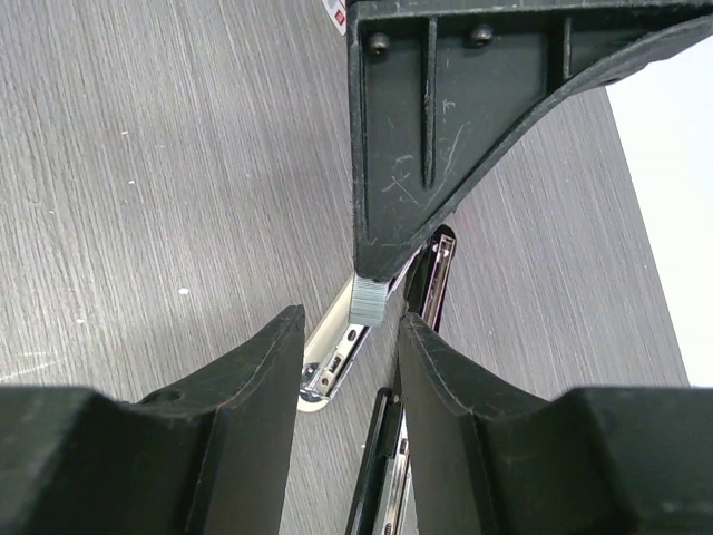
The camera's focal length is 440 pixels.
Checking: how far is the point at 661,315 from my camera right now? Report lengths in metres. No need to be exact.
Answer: 0.50 metres.
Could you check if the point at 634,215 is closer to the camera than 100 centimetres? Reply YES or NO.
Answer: YES.
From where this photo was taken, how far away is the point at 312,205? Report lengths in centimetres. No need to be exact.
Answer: 34 centimetres.
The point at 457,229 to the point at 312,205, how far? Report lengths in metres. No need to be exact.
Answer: 0.14 metres.
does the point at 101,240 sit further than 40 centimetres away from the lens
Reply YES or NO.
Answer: NO.
